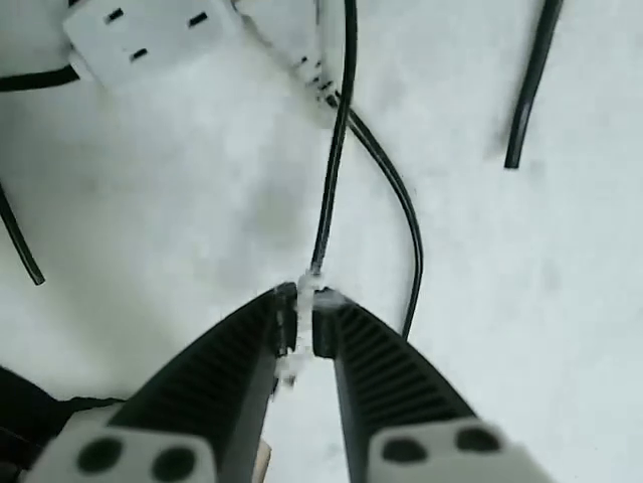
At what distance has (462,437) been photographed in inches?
3.05

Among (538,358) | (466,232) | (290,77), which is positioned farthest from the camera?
(538,358)

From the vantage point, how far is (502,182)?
17.3 cm

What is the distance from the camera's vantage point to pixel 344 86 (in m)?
0.148

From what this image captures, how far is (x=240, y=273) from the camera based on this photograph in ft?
0.668

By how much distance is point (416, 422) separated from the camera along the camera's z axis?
8.5 centimetres

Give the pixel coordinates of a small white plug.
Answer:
(301, 295)

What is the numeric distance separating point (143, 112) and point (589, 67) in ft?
0.511

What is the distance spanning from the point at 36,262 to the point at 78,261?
21 mm

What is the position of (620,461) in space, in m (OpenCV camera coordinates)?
(0.163, 0.123, 0.253)

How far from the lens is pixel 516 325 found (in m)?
0.208

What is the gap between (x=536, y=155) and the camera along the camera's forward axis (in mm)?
166

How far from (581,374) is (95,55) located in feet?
0.811

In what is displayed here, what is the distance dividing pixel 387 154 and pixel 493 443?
0.115 m

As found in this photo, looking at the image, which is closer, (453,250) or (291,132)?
(291,132)

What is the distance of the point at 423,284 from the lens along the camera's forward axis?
0.655ft

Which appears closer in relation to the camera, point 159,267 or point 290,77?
point 290,77

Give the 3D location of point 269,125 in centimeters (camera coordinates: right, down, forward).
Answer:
(-2.2, -4.3, 16.7)
